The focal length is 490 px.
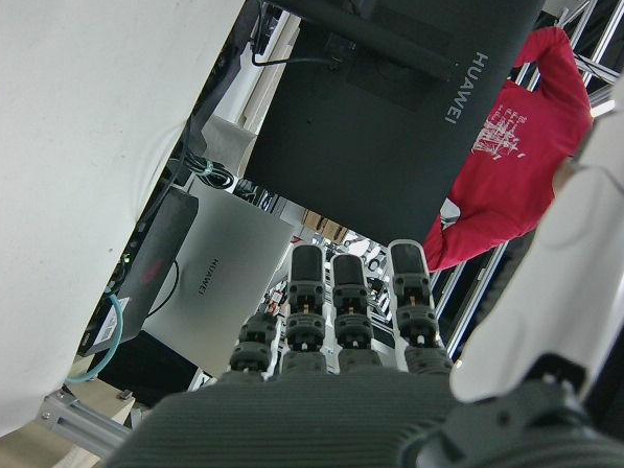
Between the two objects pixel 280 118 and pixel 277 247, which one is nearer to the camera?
pixel 280 118

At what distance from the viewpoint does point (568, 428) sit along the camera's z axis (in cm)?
6.8

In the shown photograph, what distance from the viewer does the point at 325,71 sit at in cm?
73.3

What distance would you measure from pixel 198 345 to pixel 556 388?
0.849 m

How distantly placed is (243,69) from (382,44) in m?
0.316

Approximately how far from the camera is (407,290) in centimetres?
21.8

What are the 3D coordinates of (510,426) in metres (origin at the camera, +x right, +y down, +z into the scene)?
(0.029, 0.028, 0.071)

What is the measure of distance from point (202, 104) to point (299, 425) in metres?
0.670

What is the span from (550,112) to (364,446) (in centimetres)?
140.1

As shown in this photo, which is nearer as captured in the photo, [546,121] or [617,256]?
[617,256]

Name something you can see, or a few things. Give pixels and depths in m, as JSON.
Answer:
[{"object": "white table", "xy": [67, 159], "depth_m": 0.372}, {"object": "black monitor", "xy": [390, 97], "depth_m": 0.717}, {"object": "red shirt", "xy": [505, 159], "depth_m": 1.275}, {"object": "grey laptop", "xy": [217, 275], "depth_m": 0.868}]

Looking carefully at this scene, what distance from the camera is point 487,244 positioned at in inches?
50.93

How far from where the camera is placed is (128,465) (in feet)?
0.259

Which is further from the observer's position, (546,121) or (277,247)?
(546,121)

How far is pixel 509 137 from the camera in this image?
1274mm

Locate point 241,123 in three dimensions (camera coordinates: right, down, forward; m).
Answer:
(-0.146, -0.230, 1.010)

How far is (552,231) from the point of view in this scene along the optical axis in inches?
3.04

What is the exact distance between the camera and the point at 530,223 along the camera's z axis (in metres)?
1.294
